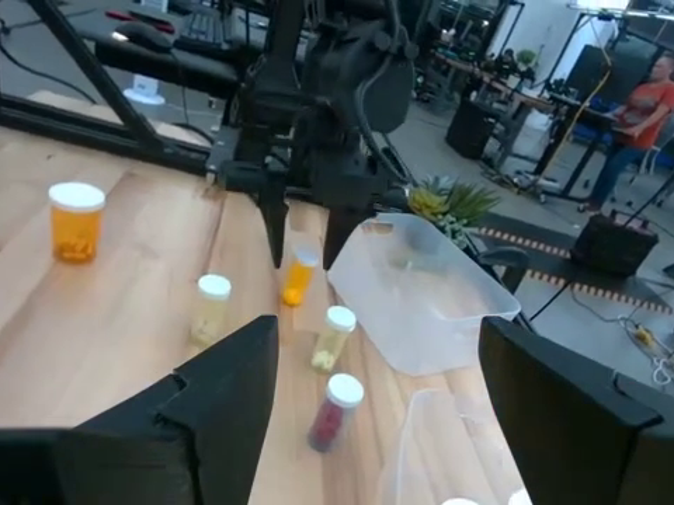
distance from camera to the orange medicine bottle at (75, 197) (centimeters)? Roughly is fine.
about 40 cm
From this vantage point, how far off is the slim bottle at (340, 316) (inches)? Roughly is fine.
about 15 in
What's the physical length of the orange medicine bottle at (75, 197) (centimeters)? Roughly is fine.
about 7 cm
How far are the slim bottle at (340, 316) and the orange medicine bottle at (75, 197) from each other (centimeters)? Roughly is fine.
about 26 cm
